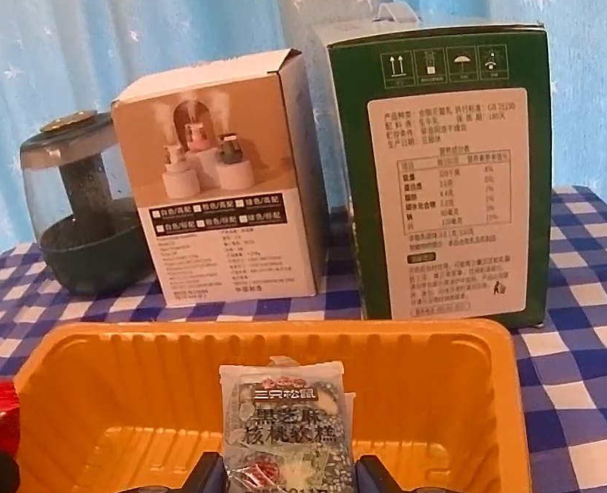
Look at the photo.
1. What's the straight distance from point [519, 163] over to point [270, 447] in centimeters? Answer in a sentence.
The actual distance between point [519, 163] and point [270, 447] is close to 24 centimetres.
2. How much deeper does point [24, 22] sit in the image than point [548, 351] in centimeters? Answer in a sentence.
Along the optical axis, point [24, 22] is offset behind point [548, 351] by 39 centimetres.
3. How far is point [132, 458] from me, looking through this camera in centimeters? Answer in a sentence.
The range from the camera to point [132, 458] is 30 centimetres.
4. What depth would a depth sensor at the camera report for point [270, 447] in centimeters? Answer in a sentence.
The distance between the camera and point [270, 447] comes out to 13 centimetres.
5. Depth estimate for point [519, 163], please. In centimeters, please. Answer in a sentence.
From the look of it, point [519, 163] is 31 centimetres from the camera.
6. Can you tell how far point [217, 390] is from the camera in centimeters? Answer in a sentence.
Looking through the camera, point [217, 390] is about 30 centimetres away.
